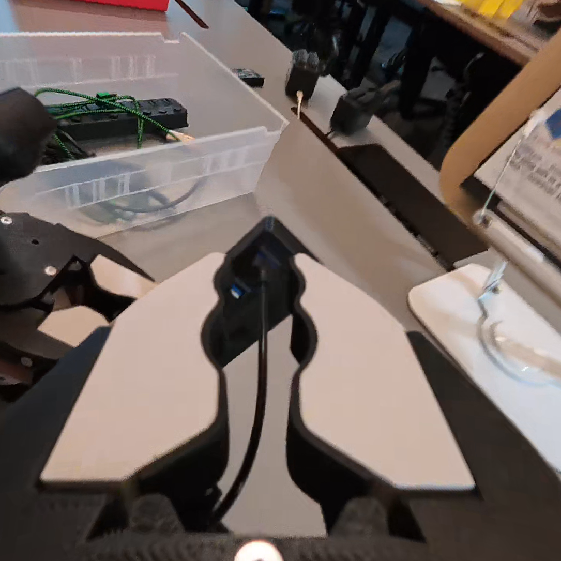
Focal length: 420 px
Of pixel column 376, row 106 and pixel column 94, row 474, which one is farther from the camera? Answer in a sentence. Answer: Pixel column 376, row 106 is deeper.
How far from the camera would you say pixel column 46, row 389 is? [centimeters] Tell me briefly. Answer: Somewhere near 7.7cm.
I want to know how far pixel column 487, row 359 is from the camera. [centimeters] Tell me briefly. Answer: Approximately 45.7cm.
Is pixel column 125, row 486 nearer the camera than pixel column 391, row 24, or is it the reverse? Answer in a sentence. Answer: I'd say pixel column 125, row 486.
Camera distance of pixel column 188, row 338? [centimeters] Tell me briefly. Answer: Roughly 9.2cm from the viewpoint.
How far is pixel column 391, row 24 away from pixel column 125, row 486? [centimeters] Tell me briefly. Answer: Somewhere around 401.9cm.
